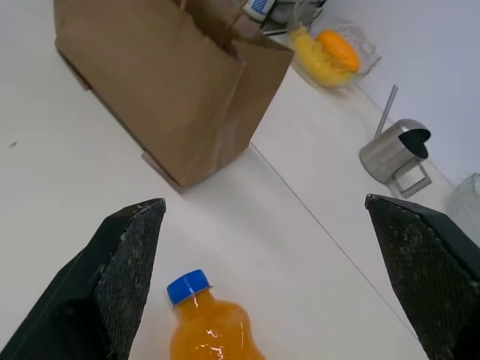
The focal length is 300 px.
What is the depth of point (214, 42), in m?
0.202
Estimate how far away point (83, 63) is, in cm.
28.4
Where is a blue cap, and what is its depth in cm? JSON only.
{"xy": [186, 286], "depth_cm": 19.1}
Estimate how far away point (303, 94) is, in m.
0.547
